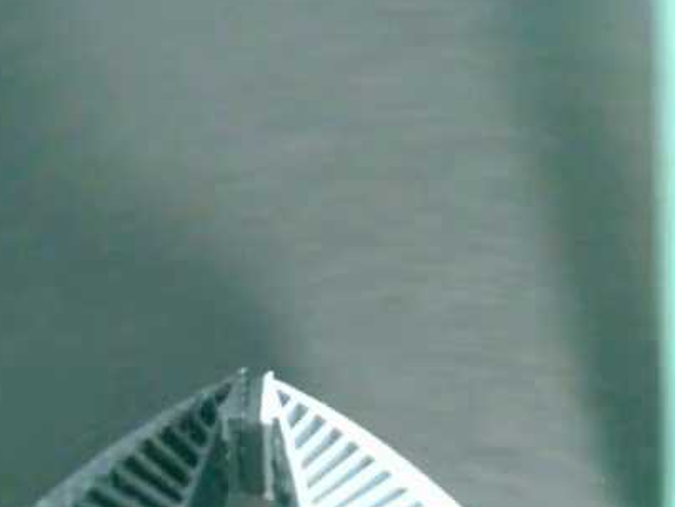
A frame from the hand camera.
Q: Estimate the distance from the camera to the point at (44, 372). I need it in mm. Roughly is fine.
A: 135 millimeters
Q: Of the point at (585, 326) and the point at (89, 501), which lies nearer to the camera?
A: The point at (89, 501)
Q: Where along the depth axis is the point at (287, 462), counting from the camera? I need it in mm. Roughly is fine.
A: 104 millimeters
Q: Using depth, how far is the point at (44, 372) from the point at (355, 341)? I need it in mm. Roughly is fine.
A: 57 millimeters
